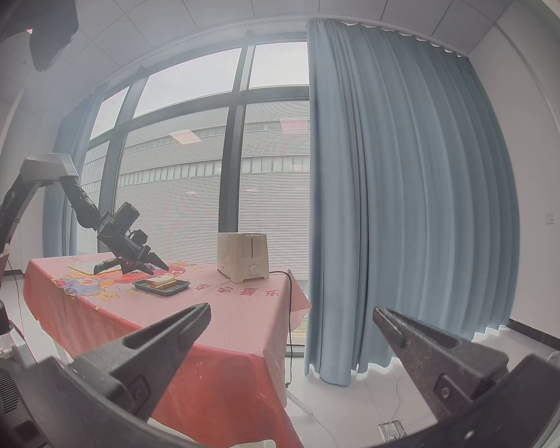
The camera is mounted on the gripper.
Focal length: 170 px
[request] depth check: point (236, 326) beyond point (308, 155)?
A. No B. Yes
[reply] A. No
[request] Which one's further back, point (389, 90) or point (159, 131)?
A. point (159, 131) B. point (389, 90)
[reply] A. point (159, 131)
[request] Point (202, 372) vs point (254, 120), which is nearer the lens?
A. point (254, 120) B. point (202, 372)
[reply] B. point (202, 372)
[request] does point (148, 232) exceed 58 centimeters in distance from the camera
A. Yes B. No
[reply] A. Yes
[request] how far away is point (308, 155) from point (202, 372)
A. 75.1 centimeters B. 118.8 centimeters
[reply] B. 118.8 centimeters
